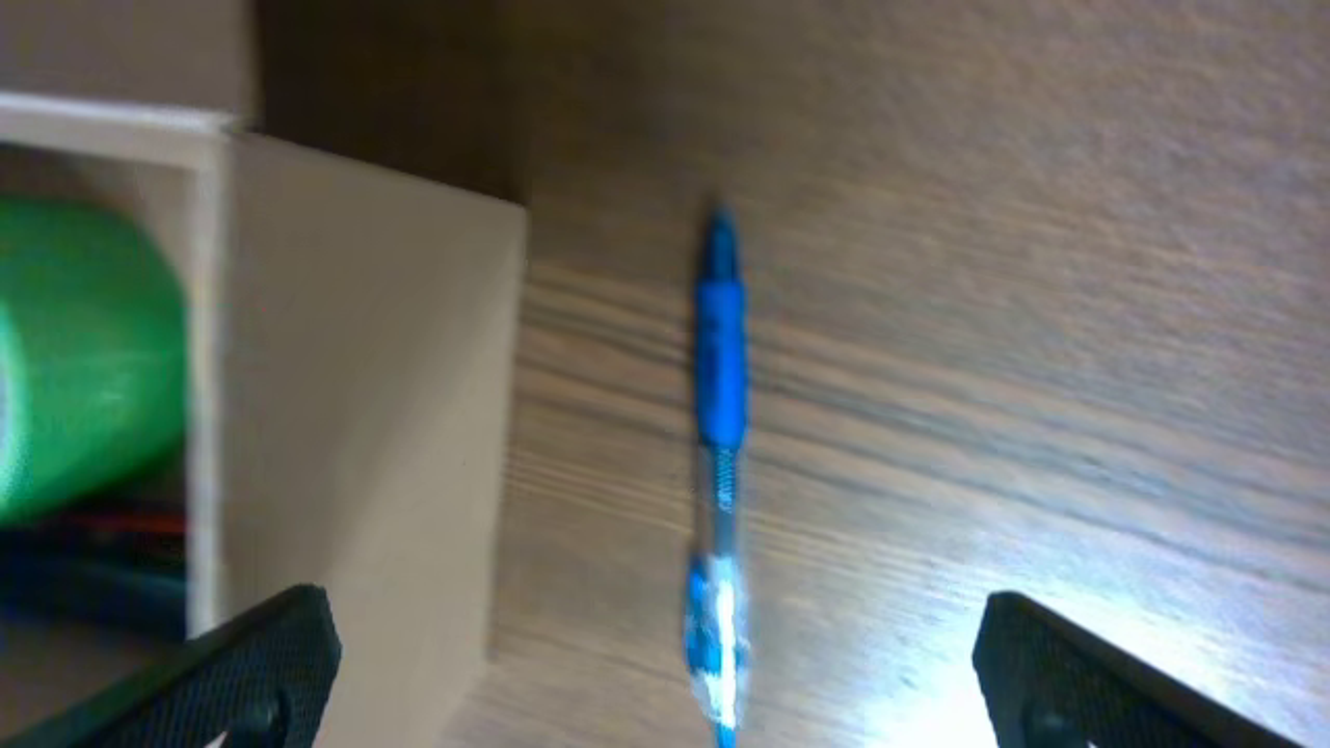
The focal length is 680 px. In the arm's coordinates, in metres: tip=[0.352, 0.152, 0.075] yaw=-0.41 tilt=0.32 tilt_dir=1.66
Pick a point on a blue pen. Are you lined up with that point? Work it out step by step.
Blue pen: pixel (717, 599)
Where the gripper would land: (709, 460)
Error right in the image ≈ 0.003 m
Error up in the image ≈ -0.039 m
Image right, in the arm's axes = (cos(yaw), sin(yaw)) = (cos(-0.41), sin(-0.41)) = (0.917, -0.399)
Image up, in the arm's axes = (-sin(yaw), cos(yaw)) = (0.399, 0.917)
Move = error right · image right + error up · image up = 0.003 · (0.917, -0.399) + (-0.039) · (0.399, 0.917) = (-0.013, -0.037) m
Goal = tip + move = (0.352, 0.152) + (-0.013, -0.037) = (0.339, 0.115) m
Distance to move = √((-0.013)² + (-0.037)²) = 0.039 m
Lined up (within 0.02 m)? 0.039 ≥ 0.02, so no
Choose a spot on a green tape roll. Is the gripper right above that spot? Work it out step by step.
Green tape roll: pixel (90, 289)
Where the gripper would land: (709, 460)
Error right in the image ≈ -0.151 m
Error up in the image ≈ 0.043 m
Image right, in the arm's axes = (cos(yaw), sin(yaw)) = (cos(-0.41), sin(-0.41)) = (0.917, -0.399)
Image up, in the arm's axes = (-sin(yaw), cos(yaw)) = (0.399, 0.917)
Move = error right · image right + error up · image up = -0.151 · (0.917, -0.399) + 0.043 · (0.399, 0.917) = (-0.121, 0.100) m
Goal = tip + move = (0.352, 0.152) + (-0.121, 0.100) = (0.231, 0.252) m
Distance to move = √((-0.121)² + 0.100²) = 0.157 m
Lined up (within 0.02 m)? 0.157 ≥ 0.02, so no
